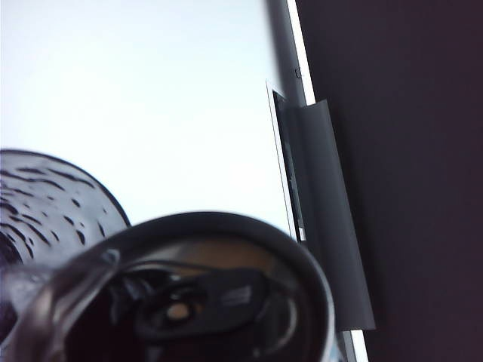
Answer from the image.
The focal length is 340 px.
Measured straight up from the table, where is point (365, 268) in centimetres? About 5.0cm
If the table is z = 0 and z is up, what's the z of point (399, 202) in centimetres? About 12.0cm
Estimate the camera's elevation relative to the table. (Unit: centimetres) About 20.1cm
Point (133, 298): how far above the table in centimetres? About 13.8cm
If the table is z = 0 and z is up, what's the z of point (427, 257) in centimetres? About 13.8cm
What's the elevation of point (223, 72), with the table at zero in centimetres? About 0.0cm
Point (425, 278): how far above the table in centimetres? About 12.8cm
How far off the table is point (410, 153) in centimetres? About 15.3cm
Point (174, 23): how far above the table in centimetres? About 0.0cm
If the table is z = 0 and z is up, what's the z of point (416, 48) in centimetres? About 20.0cm
